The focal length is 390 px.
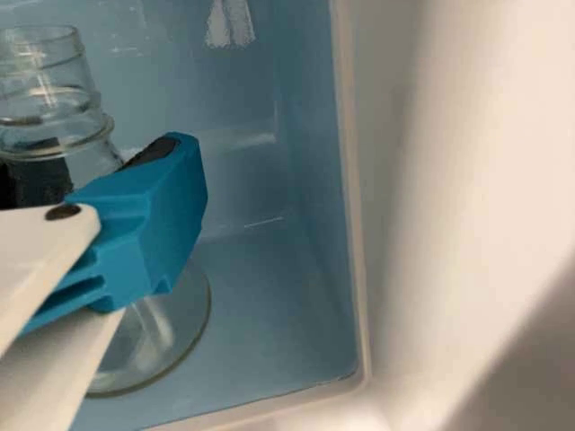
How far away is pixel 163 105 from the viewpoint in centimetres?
21.2

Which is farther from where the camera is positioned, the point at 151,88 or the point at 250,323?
the point at 151,88

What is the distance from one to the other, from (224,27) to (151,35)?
3.7cm

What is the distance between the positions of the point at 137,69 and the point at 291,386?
170 mm

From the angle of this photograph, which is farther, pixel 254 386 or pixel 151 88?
pixel 151 88

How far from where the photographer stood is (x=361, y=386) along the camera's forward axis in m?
0.15

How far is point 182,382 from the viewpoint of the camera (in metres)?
0.16

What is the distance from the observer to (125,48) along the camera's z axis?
19.9cm

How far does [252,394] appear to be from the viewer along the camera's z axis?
153mm

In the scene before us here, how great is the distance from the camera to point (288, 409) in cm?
14.8

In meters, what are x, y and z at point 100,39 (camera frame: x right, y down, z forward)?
(-0.091, -0.088, 0.197)

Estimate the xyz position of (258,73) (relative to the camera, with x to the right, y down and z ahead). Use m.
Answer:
(-0.014, -0.076, 0.209)

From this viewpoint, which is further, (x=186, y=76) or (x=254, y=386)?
(x=186, y=76)

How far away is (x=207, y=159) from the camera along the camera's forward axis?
0.691ft

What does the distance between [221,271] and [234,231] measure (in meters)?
0.03

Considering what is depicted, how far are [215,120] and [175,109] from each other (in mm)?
22

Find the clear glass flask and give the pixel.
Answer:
(45, 100)

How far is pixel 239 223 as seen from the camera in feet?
0.73
